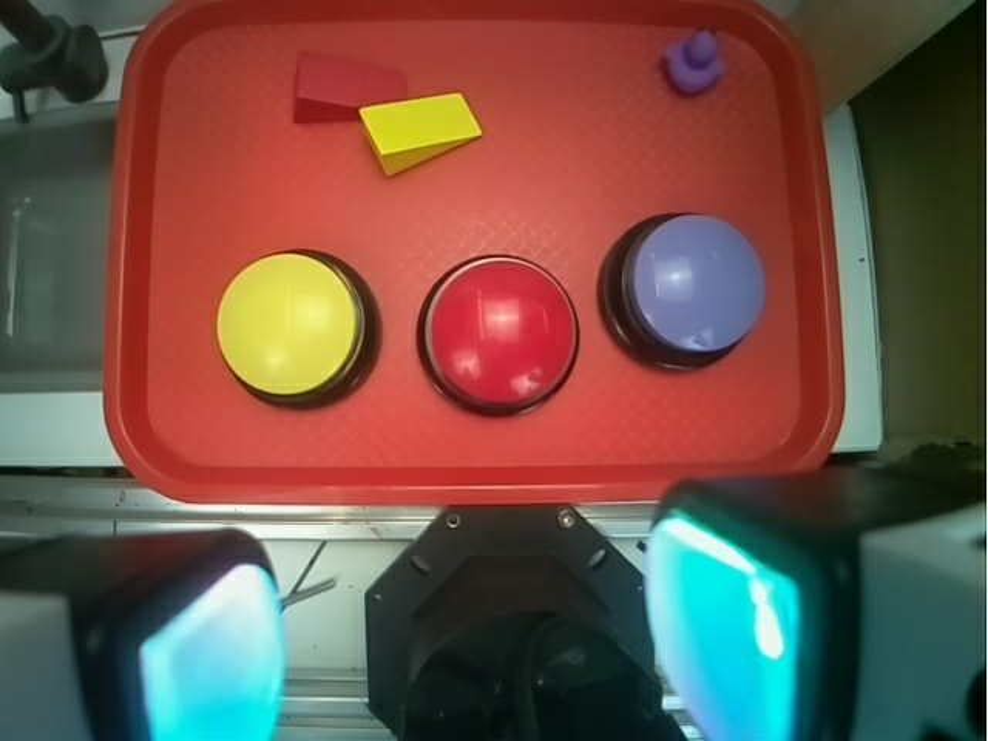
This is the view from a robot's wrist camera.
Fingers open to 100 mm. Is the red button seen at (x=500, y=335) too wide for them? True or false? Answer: false
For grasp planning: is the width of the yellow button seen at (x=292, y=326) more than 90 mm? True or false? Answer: false
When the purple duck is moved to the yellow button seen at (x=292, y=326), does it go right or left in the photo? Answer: left
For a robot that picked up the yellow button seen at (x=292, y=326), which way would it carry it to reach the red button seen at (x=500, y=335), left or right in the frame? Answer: right
